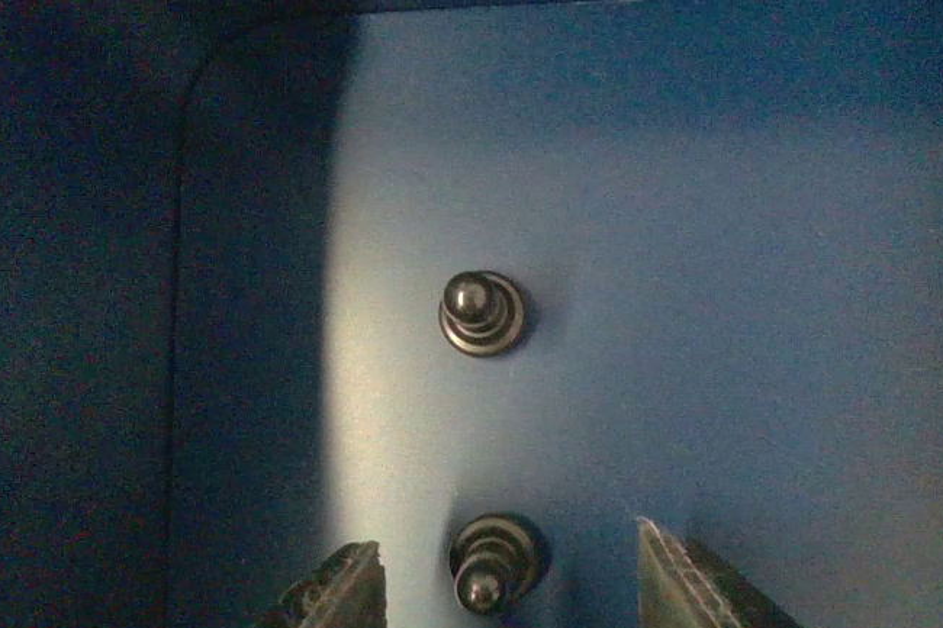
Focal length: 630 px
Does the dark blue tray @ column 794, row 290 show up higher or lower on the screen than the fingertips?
Higher.
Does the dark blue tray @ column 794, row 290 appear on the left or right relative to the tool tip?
Right.
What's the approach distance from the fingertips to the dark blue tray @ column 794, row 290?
0.035 m.
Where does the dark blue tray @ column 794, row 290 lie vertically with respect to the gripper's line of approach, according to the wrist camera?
Up: 0.034 m.
